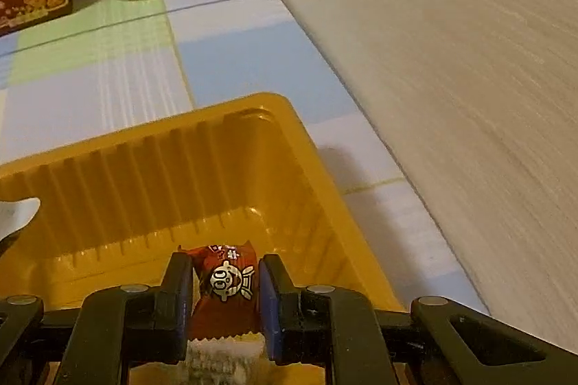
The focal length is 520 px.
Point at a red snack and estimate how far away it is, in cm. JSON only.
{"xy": [227, 311], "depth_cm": 12.9}
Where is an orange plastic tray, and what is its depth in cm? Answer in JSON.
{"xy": [235, 171], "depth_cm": 31.1}
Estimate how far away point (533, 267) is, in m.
0.200
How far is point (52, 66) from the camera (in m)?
0.493
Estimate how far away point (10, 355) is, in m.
0.069
